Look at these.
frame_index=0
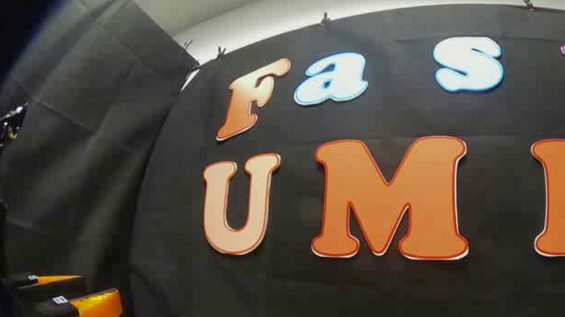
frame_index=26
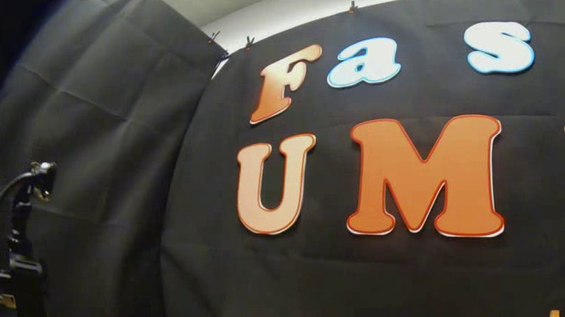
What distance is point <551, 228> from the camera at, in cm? Around 38.0 cm
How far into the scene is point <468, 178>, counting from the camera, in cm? Around 53.0 cm
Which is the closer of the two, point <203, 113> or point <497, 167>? Point <497, 167>
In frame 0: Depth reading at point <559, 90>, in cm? Around 51.4 cm
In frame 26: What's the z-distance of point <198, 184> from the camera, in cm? Around 110.5 cm
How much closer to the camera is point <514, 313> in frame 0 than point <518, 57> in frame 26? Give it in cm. 21.4 cm
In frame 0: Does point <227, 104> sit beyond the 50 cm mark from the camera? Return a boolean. True
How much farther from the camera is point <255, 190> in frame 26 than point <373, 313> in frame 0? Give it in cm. 36.8 cm
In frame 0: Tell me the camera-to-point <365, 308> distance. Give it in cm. Around 54.3 cm
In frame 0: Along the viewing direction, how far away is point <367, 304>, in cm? Around 54.4 cm
